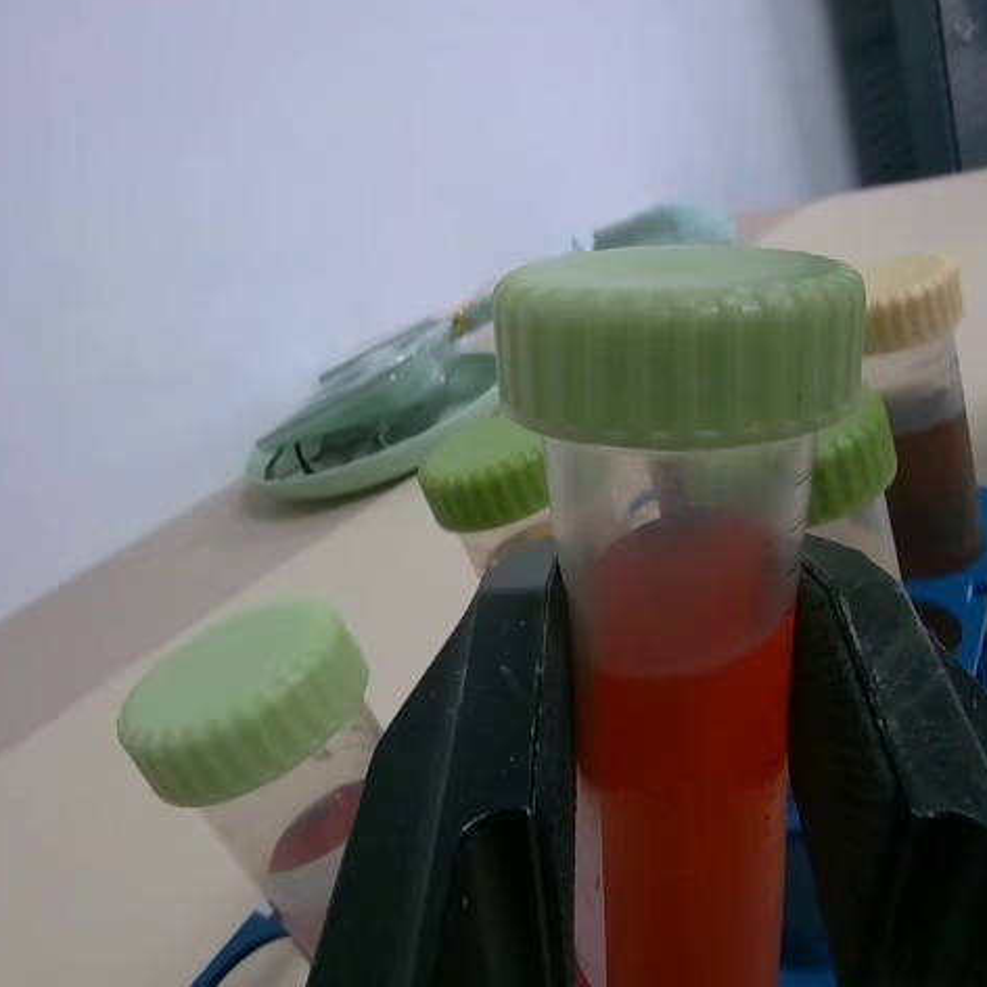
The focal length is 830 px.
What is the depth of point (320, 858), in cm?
12.6
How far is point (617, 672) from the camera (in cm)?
7.7
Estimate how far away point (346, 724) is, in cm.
12.5
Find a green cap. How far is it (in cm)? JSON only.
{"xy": [689, 348], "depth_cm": 5.9}
